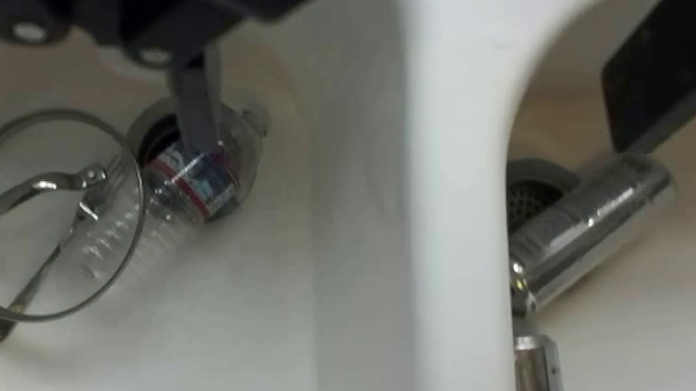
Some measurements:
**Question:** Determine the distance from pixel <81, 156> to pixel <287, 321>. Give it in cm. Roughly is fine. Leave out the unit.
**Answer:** 11

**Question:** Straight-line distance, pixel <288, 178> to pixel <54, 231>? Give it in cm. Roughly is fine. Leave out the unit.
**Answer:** 10

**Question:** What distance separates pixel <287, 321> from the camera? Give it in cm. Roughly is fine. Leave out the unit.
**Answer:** 30

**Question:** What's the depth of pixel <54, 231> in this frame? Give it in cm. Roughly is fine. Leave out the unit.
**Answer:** 29

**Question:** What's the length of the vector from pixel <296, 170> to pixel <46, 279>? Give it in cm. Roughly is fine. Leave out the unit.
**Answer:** 12

